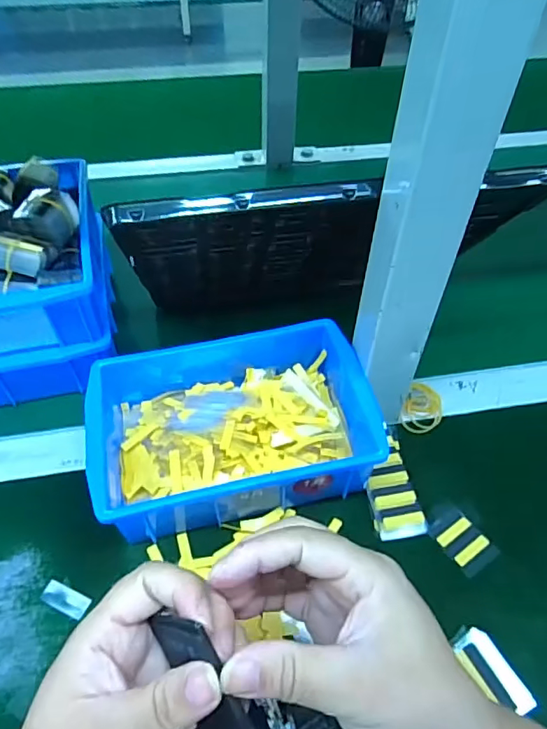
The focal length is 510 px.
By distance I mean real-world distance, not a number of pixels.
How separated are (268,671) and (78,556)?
22.0 cm

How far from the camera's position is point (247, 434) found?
39.6 cm

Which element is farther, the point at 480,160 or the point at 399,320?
the point at 399,320

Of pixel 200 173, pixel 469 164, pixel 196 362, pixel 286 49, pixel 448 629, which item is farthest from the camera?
pixel 200 173

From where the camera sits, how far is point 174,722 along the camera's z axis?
188 millimetres

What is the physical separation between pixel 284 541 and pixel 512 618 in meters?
0.218

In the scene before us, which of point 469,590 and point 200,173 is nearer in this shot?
point 469,590

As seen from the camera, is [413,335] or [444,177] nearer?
[444,177]

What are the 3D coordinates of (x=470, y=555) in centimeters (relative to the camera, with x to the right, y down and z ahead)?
(14.0, 13.6, 36.3)

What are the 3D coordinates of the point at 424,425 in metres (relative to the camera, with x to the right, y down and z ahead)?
(0.129, 0.052, 0.438)

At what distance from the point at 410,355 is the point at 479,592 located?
16.9 cm

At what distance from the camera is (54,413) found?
0.462 meters

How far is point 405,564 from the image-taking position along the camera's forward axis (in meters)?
0.360

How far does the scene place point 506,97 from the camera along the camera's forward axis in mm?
235

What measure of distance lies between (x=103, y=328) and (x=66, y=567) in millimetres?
182

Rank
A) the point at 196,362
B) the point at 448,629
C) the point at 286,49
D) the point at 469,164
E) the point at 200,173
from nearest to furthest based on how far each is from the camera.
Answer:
the point at 469,164 < the point at 448,629 < the point at 196,362 < the point at 286,49 < the point at 200,173

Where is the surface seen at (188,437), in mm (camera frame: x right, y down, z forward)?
(-65, 56, 393)

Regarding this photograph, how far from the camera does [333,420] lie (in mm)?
402

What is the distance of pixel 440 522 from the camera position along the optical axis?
38.0 cm

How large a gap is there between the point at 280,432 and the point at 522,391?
230 millimetres

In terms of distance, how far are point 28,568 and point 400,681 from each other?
0.277 m

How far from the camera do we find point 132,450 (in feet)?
1.293

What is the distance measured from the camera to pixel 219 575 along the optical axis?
211 millimetres
